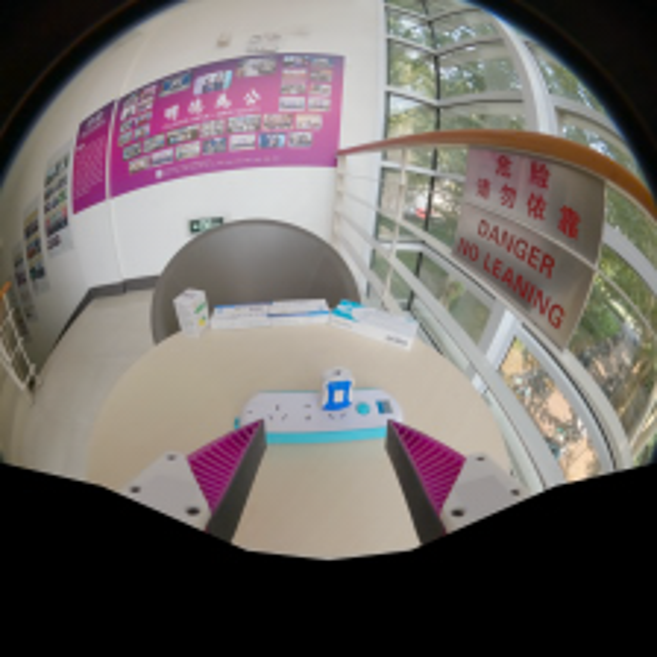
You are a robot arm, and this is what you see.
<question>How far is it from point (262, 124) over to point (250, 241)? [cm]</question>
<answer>136.4cm</answer>
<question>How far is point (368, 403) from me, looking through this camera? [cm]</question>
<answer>29.9cm</answer>
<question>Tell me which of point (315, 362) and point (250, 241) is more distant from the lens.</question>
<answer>point (250, 241)</answer>
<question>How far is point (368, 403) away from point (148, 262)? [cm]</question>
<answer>262.8cm</answer>
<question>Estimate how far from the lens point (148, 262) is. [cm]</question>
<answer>201.9cm</answer>
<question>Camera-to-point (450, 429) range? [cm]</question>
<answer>29.6cm</answer>
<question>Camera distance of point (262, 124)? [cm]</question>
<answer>150.1cm</answer>
